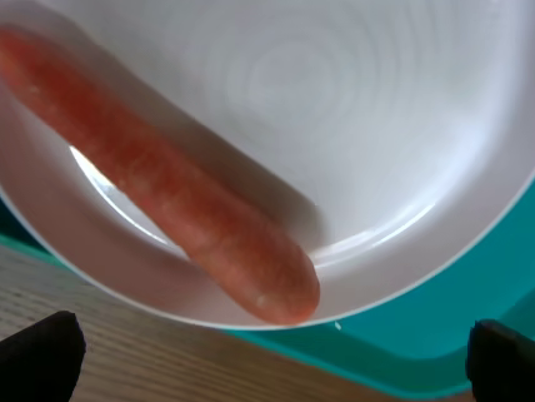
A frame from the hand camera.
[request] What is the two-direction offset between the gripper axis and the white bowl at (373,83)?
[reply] Right by 3.4 cm, up by 4.4 cm
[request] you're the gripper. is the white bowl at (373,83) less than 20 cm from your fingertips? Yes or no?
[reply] Yes
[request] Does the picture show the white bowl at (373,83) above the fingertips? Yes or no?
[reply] Yes
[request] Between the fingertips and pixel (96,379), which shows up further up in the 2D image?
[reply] The fingertips
